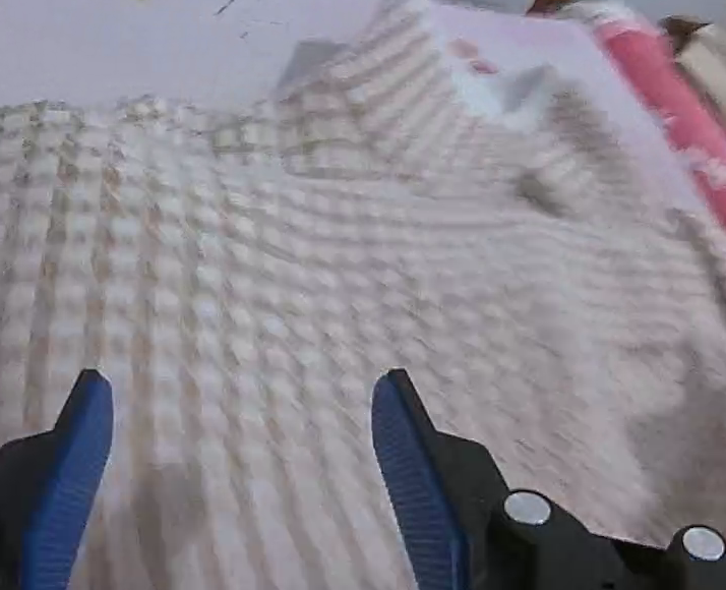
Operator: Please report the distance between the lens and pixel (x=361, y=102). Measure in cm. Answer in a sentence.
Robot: Looking through the camera, pixel (x=361, y=102) is about 27.7 cm away.
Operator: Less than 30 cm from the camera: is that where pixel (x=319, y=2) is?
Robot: no
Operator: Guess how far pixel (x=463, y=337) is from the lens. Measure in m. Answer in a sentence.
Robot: Seen from the camera, pixel (x=463, y=337) lies at a depth of 0.233 m.
